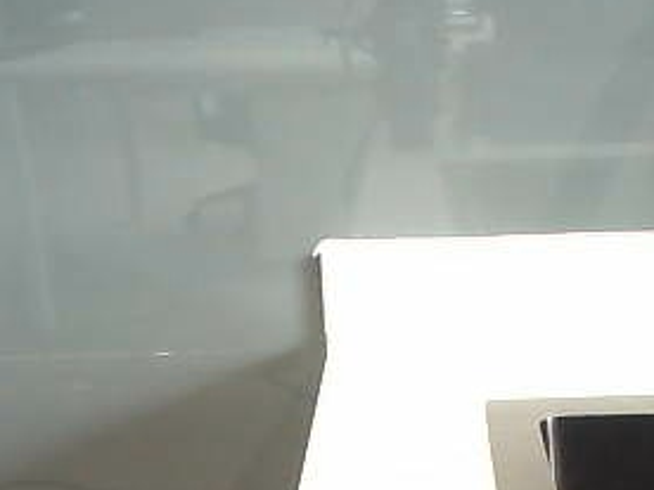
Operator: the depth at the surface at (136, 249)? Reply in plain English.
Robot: It's 63.0 cm away.
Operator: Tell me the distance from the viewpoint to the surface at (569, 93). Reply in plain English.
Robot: 60.2 cm from the camera.
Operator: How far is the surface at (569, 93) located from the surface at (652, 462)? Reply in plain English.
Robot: approx 22.0 cm
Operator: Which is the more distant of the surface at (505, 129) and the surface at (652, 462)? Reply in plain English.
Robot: The surface at (505, 129) sits farther back.
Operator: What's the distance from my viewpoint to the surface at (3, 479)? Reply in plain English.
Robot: The surface at (3, 479) sits about 66.4 cm away.
